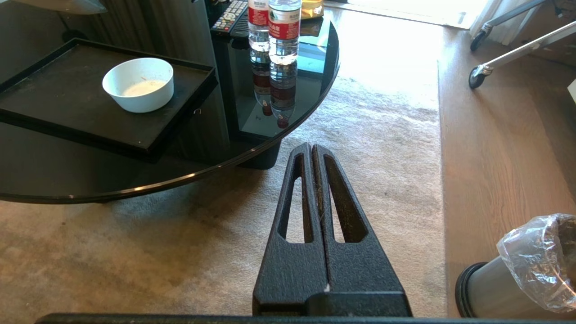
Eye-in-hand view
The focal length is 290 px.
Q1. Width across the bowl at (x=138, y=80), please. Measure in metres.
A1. 0.121 m

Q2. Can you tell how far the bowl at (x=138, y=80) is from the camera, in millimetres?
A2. 567 mm

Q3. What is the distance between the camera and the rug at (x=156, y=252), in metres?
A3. 0.802 m

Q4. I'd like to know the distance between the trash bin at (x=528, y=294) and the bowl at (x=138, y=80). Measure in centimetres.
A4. 81.7 cm

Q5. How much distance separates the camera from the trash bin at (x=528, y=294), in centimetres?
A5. 50.4 cm

